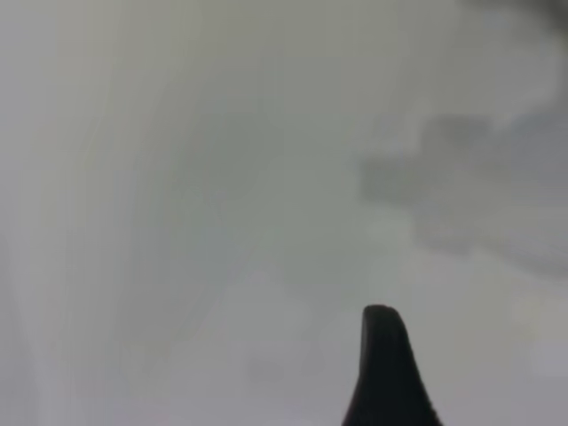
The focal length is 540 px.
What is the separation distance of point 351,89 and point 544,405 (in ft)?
0.52

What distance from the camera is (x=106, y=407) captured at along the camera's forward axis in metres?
0.36

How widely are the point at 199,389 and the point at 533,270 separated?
0.20 metres

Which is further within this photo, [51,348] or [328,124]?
[51,348]

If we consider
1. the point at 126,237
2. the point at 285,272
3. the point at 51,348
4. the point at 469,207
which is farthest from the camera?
the point at 51,348

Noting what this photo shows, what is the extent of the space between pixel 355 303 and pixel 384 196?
0.06m

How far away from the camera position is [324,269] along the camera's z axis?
251 millimetres

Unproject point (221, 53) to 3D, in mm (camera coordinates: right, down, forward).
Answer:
(-29, -69, 228)

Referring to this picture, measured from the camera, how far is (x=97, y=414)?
1.218 ft

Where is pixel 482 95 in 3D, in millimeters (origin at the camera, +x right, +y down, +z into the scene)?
(68, -44, 194)

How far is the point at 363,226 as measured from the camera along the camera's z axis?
0.23 m

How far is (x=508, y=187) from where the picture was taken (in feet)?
0.67

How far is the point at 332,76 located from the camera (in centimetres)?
21.2

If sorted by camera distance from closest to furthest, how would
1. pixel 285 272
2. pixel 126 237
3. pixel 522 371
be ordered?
pixel 522 371 < pixel 285 272 < pixel 126 237

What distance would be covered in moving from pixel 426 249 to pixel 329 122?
0.217ft

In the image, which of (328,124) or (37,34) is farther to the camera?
(37,34)

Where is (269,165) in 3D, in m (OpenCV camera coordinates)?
(-0.009, -0.024, 0.240)

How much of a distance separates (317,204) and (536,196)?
87mm

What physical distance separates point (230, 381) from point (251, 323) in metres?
0.05

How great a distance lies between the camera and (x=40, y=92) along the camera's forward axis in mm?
277

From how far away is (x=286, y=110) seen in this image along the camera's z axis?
226 millimetres

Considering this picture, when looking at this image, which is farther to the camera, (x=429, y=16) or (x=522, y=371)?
(x=522, y=371)

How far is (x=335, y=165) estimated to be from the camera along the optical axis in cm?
22.7
